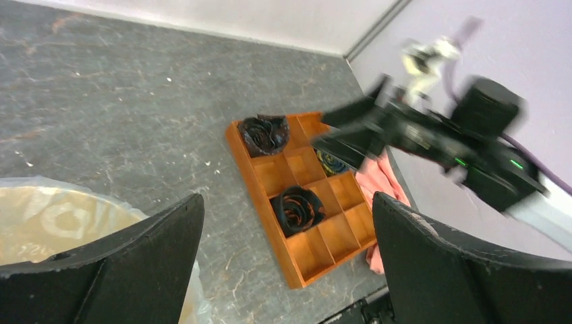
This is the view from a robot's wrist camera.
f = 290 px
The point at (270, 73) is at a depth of 78.6 cm.
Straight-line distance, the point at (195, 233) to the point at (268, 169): 50.3 cm.
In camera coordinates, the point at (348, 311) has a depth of 59.5 cm.
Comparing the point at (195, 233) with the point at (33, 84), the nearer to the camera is the point at (195, 233).
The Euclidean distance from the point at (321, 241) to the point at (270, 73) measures 46.1 cm.
